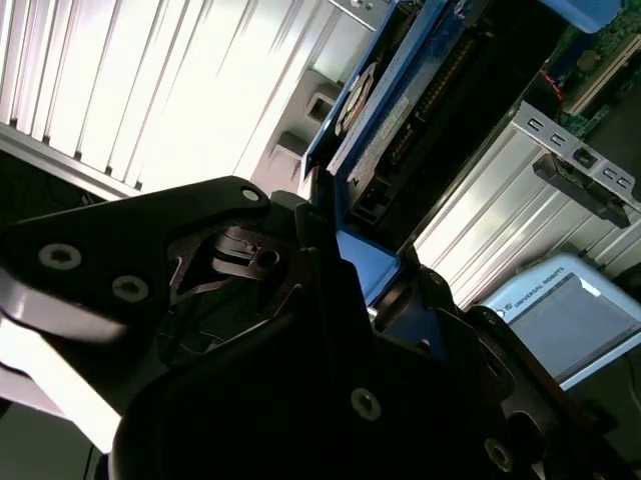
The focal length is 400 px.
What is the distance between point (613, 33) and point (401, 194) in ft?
1.331

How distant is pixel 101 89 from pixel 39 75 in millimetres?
70

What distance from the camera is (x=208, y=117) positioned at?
0.462 m

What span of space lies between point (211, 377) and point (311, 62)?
16.54 inches

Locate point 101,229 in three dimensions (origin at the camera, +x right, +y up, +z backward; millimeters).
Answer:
(-42, 2, -75)

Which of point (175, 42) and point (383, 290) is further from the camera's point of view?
point (175, 42)

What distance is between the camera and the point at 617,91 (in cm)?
41.2

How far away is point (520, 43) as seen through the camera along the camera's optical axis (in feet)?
0.370

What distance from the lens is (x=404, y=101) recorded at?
0.133 metres

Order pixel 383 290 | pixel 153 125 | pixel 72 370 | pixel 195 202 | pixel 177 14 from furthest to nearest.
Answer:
pixel 153 125 → pixel 177 14 → pixel 383 290 → pixel 195 202 → pixel 72 370

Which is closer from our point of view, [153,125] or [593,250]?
[153,125]

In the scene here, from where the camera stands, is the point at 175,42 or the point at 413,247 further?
the point at 175,42

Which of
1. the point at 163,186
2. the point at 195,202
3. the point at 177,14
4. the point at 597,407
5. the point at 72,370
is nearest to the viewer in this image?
the point at 72,370

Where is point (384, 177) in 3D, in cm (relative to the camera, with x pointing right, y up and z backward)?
(2.2, 2.1, -13.6)

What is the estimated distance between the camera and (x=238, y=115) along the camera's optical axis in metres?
0.459

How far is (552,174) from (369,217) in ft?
0.844

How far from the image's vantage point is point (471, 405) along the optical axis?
0.078 m

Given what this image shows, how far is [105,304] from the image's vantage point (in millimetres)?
64

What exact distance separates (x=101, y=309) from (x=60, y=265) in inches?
0.44

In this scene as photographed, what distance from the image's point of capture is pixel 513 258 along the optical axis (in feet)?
1.784

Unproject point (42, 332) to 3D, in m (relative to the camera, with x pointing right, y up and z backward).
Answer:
(-0.045, -0.015, -0.064)

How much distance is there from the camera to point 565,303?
541 mm

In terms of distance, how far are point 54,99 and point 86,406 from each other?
0.515m
